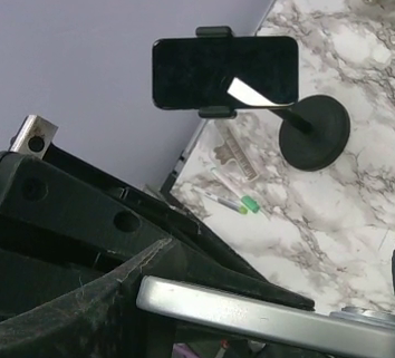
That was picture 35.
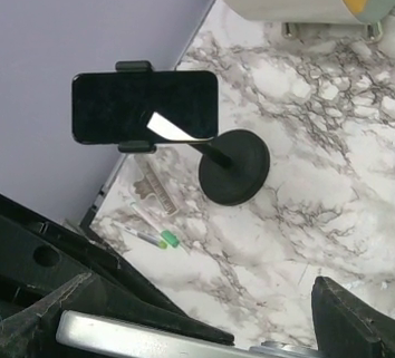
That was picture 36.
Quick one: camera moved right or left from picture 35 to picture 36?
right
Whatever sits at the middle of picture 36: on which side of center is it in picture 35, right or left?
right
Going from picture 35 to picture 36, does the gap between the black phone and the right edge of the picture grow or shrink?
grow
